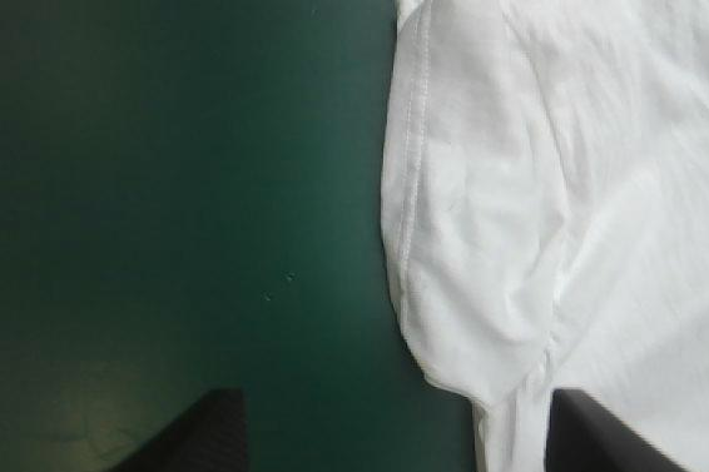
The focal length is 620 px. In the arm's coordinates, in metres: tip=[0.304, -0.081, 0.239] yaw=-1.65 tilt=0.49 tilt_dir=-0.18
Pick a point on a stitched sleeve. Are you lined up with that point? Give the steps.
Stitched sleeve: at (482, 276)
Spot straight below the gripper: (382, 384)
Offset right in the picture ≈ 0.043 m
Offset up in the picture ≈ 0.047 m
Picture right, in the arm's axes = (cos(yaw), sin(yaw)) = (cos(-1.65), sin(-1.65)) = (-0.079, -0.997)
Picture up, in the arm's axes = (-sin(yaw), cos(yaw)) = (0.997, -0.079)
Move = offset right · picture right + offset up · picture up = 0.043 · (-0.079, -0.997) + 0.047 · (0.997, -0.079) = (0.043, -0.047) m
New position = tip + move = (0.304, -0.081) + (0.043, -0.047) = (0.347, -0.128) m
Distance to move = √(0.043² + (-0.047)²) = 0.064 m
Lined up (within 0.02 m)? 0.064 ≥ 0.02, so no
